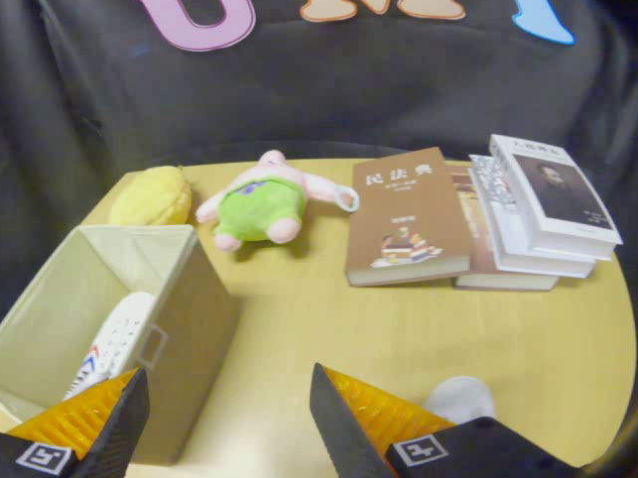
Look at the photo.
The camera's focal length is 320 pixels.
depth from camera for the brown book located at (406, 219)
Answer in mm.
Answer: 440
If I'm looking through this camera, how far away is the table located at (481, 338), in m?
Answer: 0.352
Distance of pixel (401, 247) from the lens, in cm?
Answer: 40.5
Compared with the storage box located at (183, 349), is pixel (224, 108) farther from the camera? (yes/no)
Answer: Yes.
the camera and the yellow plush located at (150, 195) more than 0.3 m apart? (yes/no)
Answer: Yes.
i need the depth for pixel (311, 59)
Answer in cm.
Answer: 63.3
